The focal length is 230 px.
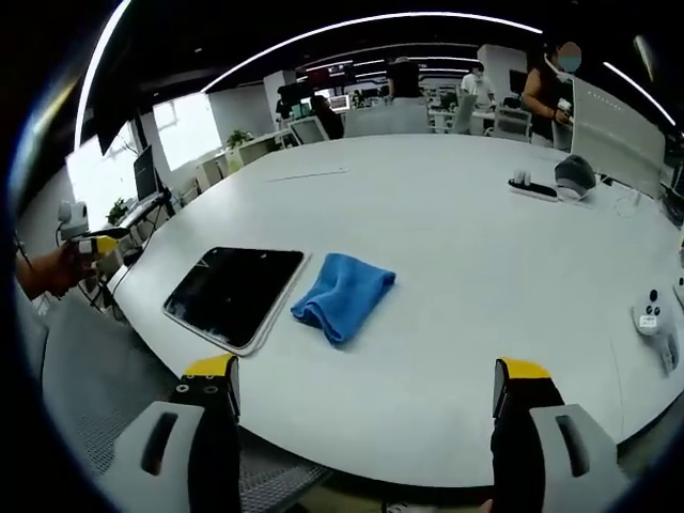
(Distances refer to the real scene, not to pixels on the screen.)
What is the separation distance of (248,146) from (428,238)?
14.358 feet

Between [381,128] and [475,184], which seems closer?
[475,184]

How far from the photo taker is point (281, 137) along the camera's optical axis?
3.65 metres

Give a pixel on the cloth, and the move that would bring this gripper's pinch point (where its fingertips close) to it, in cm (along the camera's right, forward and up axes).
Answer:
(343, 296), offset (-2.1, 8.6, 2.1)

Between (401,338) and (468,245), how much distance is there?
0.16 m

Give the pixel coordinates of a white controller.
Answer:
(649, 320)

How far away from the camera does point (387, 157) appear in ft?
2.12

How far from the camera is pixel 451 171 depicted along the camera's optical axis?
489 mm

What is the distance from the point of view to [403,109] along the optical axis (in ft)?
3.35

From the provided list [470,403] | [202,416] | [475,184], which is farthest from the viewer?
[475,184]

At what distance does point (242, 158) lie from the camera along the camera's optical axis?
344.0cm

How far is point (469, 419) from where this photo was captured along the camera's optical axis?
0.12 m

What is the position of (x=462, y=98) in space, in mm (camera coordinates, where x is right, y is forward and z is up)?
(945, 1420, 1412)

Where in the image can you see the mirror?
[236, 294]

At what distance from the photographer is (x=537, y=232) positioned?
26.7 centimetres

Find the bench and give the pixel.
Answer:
(460, 267)

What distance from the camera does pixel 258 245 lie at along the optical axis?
1.145 ft

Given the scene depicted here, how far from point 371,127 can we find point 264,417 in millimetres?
1350

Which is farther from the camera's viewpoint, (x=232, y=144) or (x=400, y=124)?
(x=232, y=144)

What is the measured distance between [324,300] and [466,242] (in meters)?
0.20

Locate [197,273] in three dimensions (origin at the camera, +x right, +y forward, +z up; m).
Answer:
(-0.266, 0.315, -0.022)
